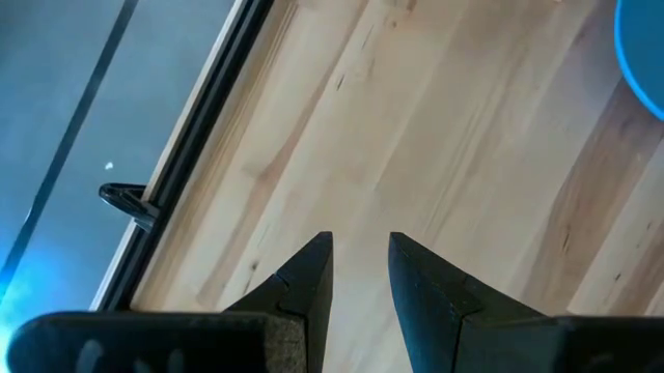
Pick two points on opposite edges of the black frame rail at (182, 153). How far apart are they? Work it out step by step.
Physical size ≈ 2.6 cm
Edges: (172, 149), (196, 160)
Size in the image = √((196 - 172)² + (160 - 149)²) = 26 px
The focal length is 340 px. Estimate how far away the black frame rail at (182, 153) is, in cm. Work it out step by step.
Depth = focal length × physical size / size in the image = 340 × 2.6 / 26 = 34.0 cm
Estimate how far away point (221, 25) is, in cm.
138.7
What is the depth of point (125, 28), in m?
1.533
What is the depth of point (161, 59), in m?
1.462
